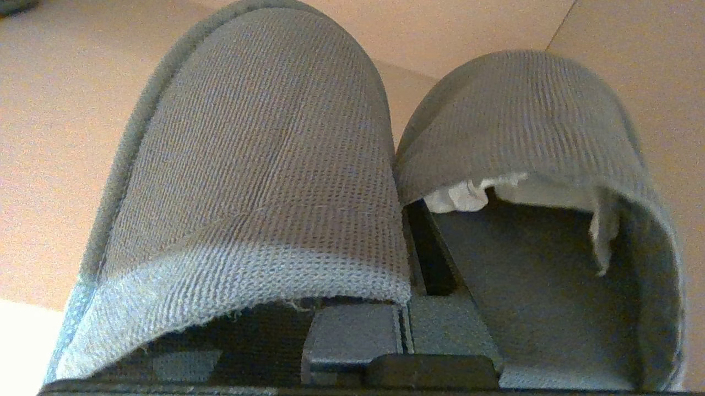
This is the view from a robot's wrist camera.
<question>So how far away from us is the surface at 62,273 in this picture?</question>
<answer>Approximately 6.6 inches.</answer>
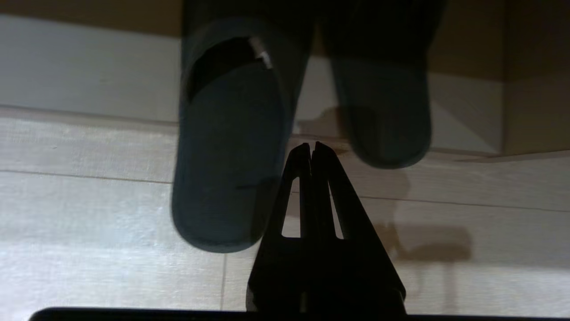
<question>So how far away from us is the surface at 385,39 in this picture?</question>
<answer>Approximately 10.9 inches.</answer>
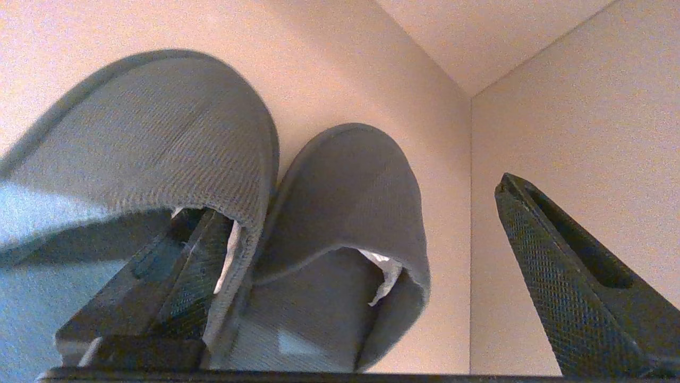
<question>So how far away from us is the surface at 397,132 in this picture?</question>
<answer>Approximately 15.5 inches.</answer>
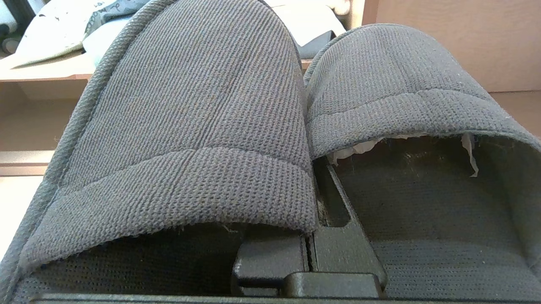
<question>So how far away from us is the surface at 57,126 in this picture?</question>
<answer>Approximately 45.9 inches.</answer>
